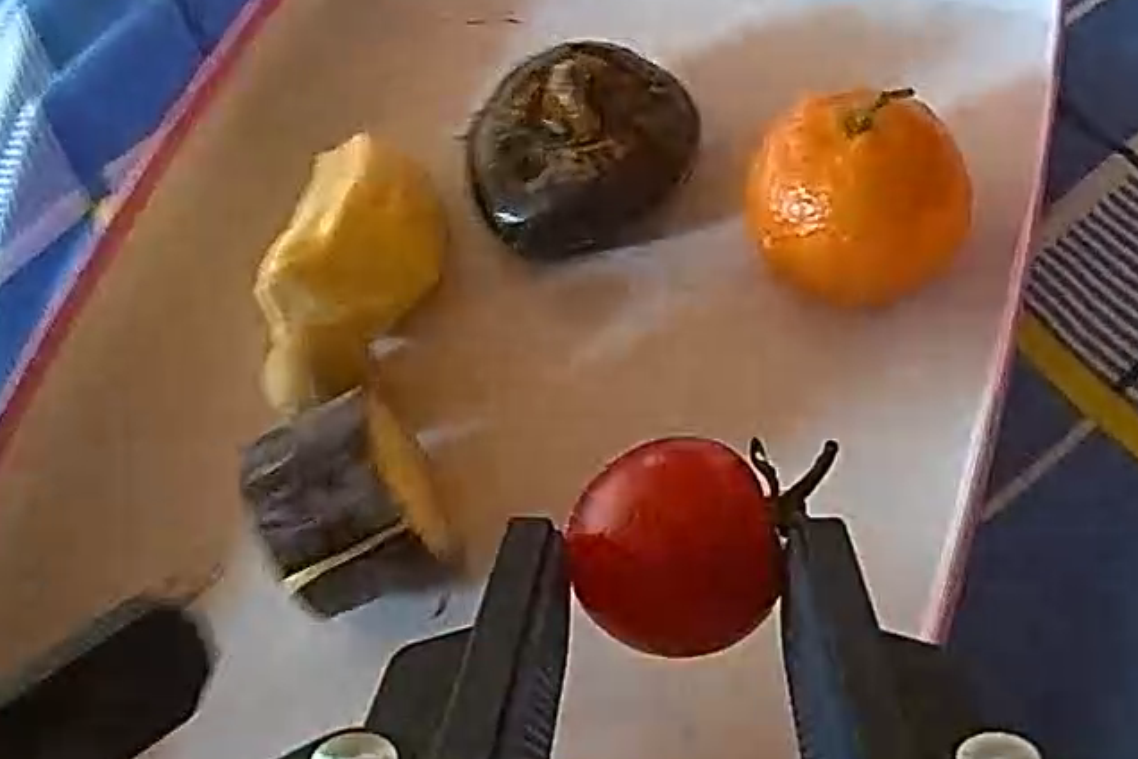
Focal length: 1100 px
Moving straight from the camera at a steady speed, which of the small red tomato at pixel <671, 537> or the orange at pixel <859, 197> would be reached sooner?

the small red tomato

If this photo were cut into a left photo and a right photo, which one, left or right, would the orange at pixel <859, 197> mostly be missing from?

left

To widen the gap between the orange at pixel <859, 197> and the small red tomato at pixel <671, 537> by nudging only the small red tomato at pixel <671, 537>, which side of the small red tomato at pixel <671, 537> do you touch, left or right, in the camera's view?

right

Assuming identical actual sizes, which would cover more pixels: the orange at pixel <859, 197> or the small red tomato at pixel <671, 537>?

the small red tomato

